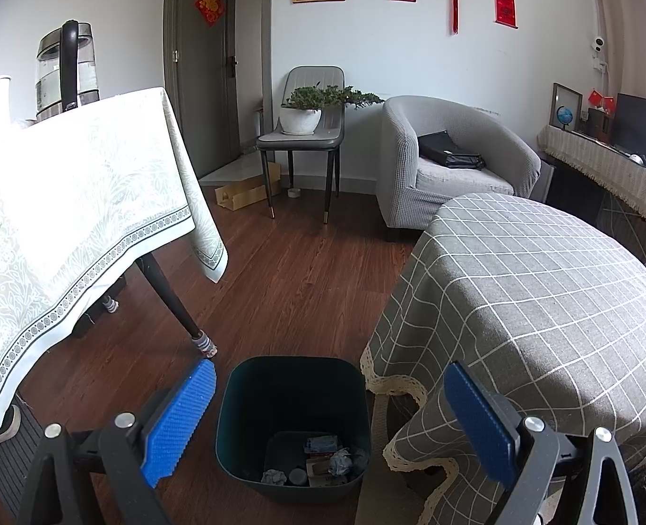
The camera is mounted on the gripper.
Operator: Report the depth value at the spot at pixel <386, 378>. I need it in m.
Robot: 0.36 meters
Operator: Report the depth value at the dark teal bin at pixel <245, 420>. I need it in m.
Robot: 0.47 meters
Operator: Report the depth value at the round table at pixel <557, 306>. I need it in m.
Robot: 0.22 meters
Operator: Report the depth value at the cardboard box at pixel <245, 193>. I need it in m.
Robot: 1.66 meters
Operator: Report the depth value at the spot at pixel <345, 355>. I need it in m.
Robot: 0.81 meters
Operator: Report the depth value at the potted plant at pixel <302, 112>. I need it in m.
Robot: 1.31 meters
Operator: How far does the grey armchair at pixel <453, 164> lie from the point of view of this shot, in m?
Robot: 1.19 meters
Operator: What distance is the spot at pixel <121, 394> from the camera at, in m?
Robot: 0.65 meters
